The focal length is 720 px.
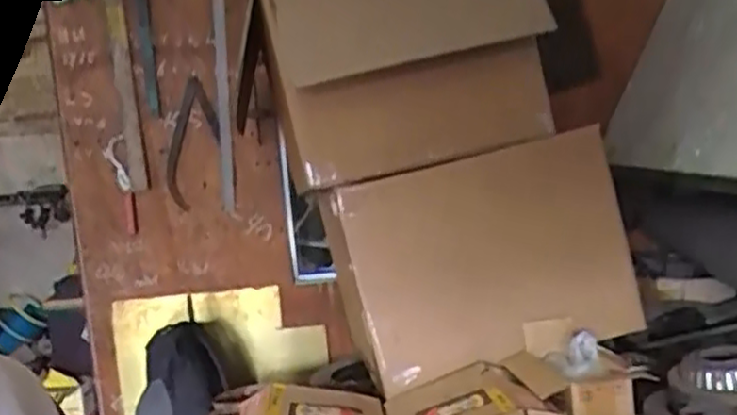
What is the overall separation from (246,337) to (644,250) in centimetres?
107.4

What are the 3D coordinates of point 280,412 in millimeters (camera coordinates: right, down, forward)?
(-142, 331, 1162)

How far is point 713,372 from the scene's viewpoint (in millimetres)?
1089

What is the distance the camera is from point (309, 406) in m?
1.183

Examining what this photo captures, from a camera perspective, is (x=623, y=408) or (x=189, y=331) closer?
(x=623, y=408)

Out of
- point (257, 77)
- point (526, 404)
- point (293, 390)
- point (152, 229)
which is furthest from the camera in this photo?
point (152, 229)

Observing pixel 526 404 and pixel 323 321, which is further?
pixel 323 321

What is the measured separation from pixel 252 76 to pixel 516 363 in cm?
89.1

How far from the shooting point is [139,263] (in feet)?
6.290

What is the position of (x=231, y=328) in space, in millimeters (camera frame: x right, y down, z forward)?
(-381, 336, 1996)

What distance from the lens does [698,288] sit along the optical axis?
1727 millimetres

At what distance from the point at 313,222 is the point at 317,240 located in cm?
10.8

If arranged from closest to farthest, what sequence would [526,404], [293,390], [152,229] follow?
[526,404]
[293,390]
[152,229]

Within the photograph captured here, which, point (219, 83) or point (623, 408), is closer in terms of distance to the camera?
point (623, 408)

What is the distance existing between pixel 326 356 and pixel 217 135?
655mm

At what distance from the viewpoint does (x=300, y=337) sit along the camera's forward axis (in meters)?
1.978

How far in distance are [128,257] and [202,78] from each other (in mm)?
517

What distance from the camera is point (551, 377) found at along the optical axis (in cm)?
118.1

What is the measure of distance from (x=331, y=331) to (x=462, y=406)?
0.769 m

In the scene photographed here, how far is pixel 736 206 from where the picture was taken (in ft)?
4.268

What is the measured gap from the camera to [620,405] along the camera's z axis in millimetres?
1122

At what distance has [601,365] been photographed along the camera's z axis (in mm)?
1207

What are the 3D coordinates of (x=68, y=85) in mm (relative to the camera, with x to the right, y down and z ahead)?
(-736, -299, 1762)
